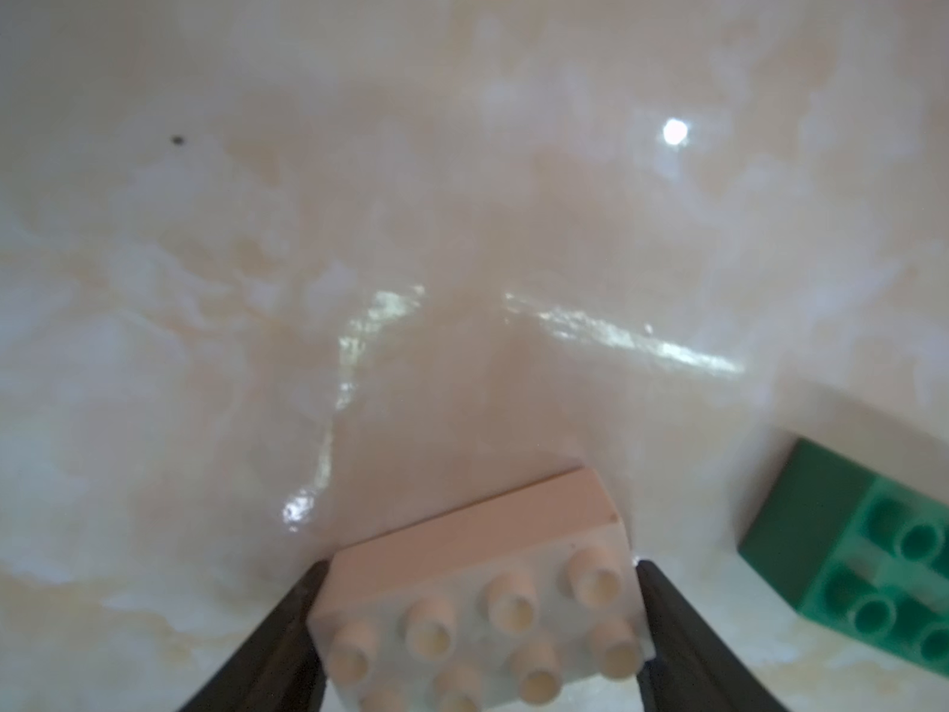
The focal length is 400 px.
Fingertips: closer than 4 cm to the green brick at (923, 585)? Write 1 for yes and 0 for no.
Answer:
0
